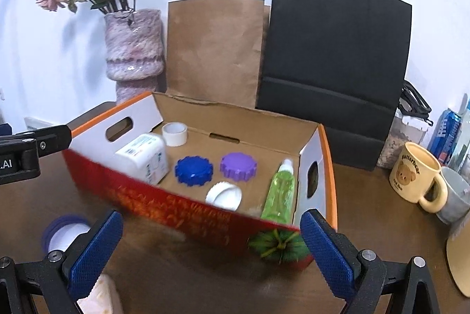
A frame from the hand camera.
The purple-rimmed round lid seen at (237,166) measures 5.2 centimeters across.
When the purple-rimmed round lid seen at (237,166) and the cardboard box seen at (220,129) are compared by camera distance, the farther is the cardboard box.
